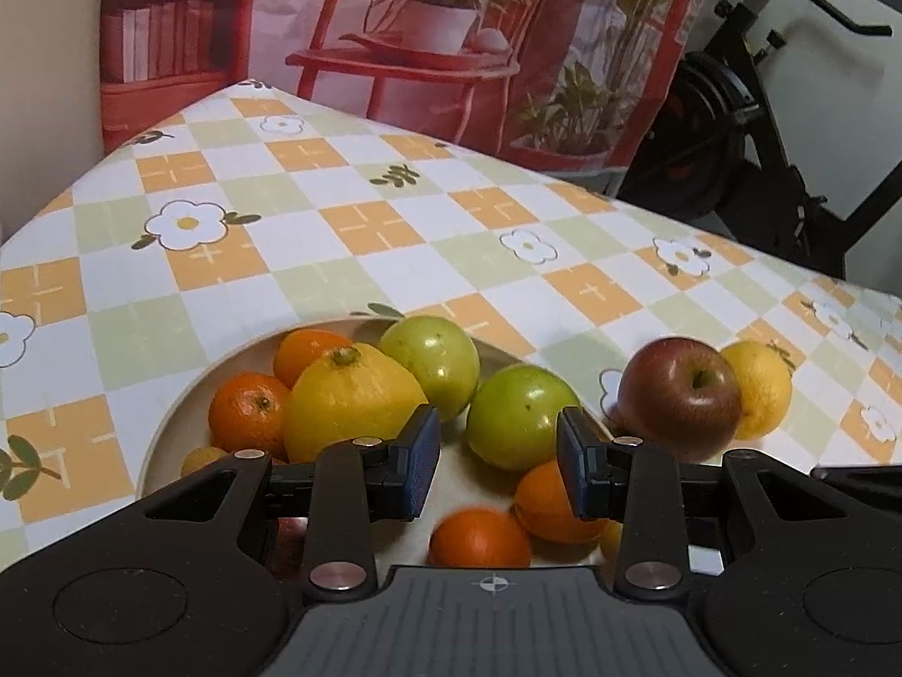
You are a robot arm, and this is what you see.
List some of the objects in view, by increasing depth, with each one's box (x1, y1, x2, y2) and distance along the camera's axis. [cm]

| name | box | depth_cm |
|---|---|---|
| yellow round fruit | [283, 344, 427, 463] | 16.1 |
| orange fruit | [208, 372, 290, 459] | 17.8 |
| orange fruit | [514, 461, 606, 544] | 19.0 |
| green apple | [466, 363, 581, 471] | 20.5 |
| orange fruit | [273, 328, 350, 389] | 20.7 |
| green apple | [378, 316, 481, 421] | 21.3 |
| round beige plate | [141, 317, 600, 579] | 21.7 |
| red apple | [617, 336, 742, 462] | 23.4 |
| yellow round fruit | [720, 341, 793, 441] | 26.4 |

